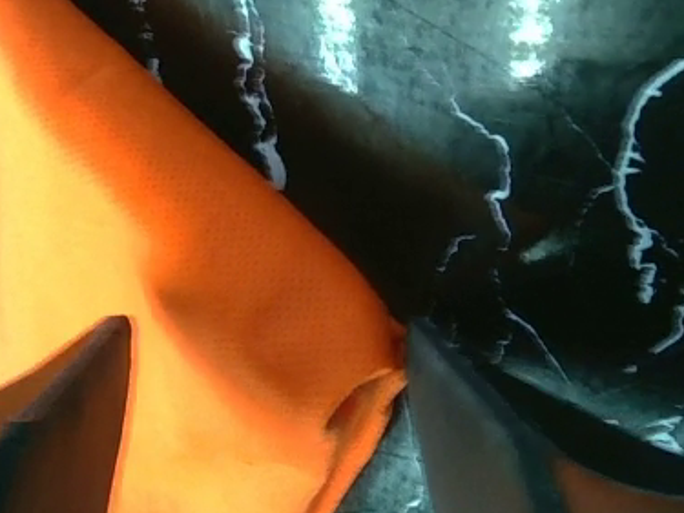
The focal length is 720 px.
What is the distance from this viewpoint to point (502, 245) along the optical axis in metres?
0.13

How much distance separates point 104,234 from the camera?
0.510 feet

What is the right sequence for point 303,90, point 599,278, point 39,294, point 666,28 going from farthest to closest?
point 39,294 → point 303,90 → point 599,278 → point 666,28

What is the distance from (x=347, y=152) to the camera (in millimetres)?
145

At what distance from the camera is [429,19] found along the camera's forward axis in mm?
121

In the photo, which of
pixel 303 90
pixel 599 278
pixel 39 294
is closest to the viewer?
pixel 599 278

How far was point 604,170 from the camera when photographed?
0.372ft

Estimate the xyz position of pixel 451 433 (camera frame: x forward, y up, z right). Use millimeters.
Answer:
(108, -26, 16)

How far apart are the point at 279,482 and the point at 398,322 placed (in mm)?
44

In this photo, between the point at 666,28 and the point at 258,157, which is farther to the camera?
the point at 258,157

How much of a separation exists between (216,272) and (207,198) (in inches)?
0.61

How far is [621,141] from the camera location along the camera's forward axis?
11.0cm

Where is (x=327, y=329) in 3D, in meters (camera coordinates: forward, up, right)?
(0.142, -0.014, -0.003)

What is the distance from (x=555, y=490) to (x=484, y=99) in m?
0.07

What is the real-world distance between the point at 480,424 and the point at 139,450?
12.8 centimetres

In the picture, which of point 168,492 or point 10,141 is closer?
point 10,141

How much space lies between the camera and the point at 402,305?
154mm

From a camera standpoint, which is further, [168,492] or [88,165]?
[168,492]

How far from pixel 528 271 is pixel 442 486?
0.04 m

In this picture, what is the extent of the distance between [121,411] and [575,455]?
84 mm

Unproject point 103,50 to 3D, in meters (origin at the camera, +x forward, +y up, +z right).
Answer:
(0.159, 0.048, -0.055)

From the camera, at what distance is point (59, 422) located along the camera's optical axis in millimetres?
92

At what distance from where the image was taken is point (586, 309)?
0.13m
